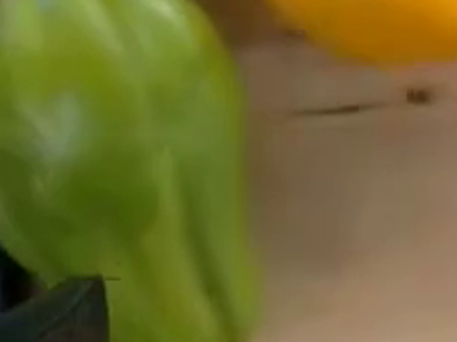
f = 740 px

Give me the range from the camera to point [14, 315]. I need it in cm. About 9.3 cm.
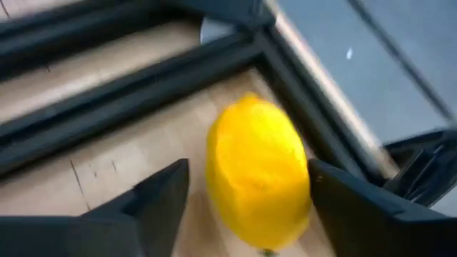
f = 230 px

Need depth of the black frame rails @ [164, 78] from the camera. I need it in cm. About 12.6 cm.
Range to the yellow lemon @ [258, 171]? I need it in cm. About 8.6 cm.
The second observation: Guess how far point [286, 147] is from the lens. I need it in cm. About 9.0 cm.
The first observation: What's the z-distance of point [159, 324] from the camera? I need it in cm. About 17.3 cm.
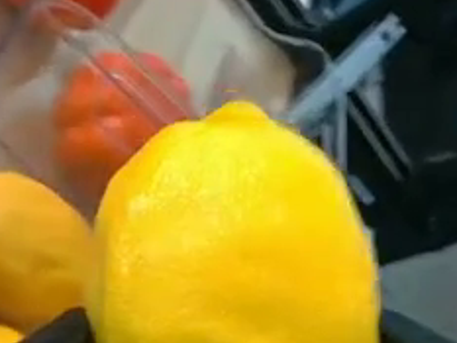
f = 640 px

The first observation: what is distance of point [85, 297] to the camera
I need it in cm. About 9.9 cm.
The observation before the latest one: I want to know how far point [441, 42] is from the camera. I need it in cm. About 139.5 cm.
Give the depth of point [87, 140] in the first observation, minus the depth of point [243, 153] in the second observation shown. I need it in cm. 6.8 cm.
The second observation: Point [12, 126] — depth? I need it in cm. About 10.2 cm.
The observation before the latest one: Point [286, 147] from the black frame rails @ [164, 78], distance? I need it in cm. About 7.6 cm.
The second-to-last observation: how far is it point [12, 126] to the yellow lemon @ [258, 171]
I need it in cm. About 11.1 cm.
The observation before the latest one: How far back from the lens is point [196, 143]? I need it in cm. About 13.1 cm.
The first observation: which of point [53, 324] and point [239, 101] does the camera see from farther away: Point [239, 101].
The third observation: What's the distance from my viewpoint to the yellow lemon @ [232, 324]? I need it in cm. About 8.3 cm.
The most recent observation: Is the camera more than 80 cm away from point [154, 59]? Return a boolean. False
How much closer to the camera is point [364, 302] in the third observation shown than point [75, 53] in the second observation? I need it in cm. 4.1 cm.
